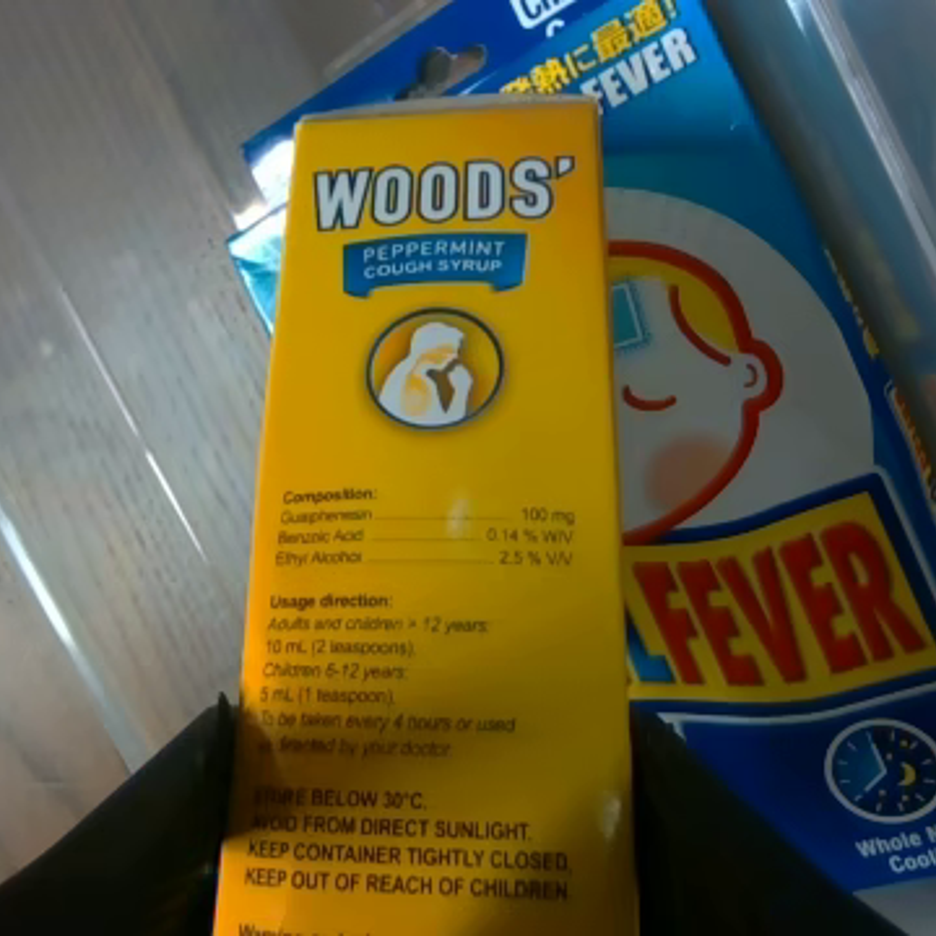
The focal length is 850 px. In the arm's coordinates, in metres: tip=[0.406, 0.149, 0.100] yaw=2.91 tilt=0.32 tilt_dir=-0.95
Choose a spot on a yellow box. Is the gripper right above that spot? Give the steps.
Yellow box: at (432, 817)
Going straight down, the gripper lands at: (427, 774)
Error right in the image ~ 0.004 m
Error up in the image ~ 0.005 m (measured in the arm's xy plane; from this camera angle, the point appears below the landing spot)
Image right, in the arm's axes = (cos(yaw), sin(yaw)) = (cos(2.91), sin(2.91)) = (-0.973, 0.230)
Image up, in the arm's axes = (-sin(yaw), cos(yaw)) = (-0.230, -0.973)
Move = error right * image right + error up * image up = 0.004 * (-0.973, 0.230) + 0.005 * (-0.230, -0.973) = (-0.005, -0.004) m
Target = tip + move = (0.406, 0.149) + (-0.005, -0.004) = (0.401, 0.145) m
Length of the move = sqrt((-0.005)**2 + (-0.004)**2) = 0.006 m
Lined up (within 0.02 m)? 0.006 < 0.02, so yes
